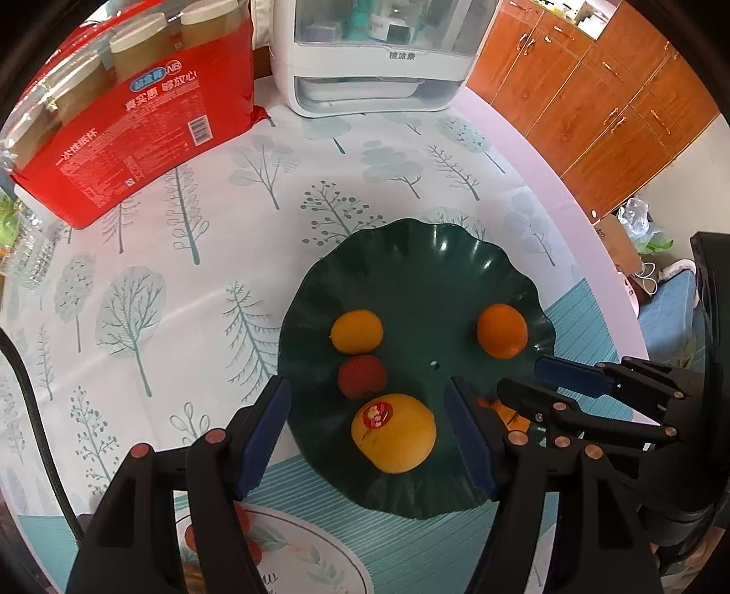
The z-distance from the camera to point column 320, row 457 is 17 cm.
The z-distance from the camera to point column 442, row 452 is 20 cm.
The z-distance from the camera to point column 174, row 354 is 19 cm.
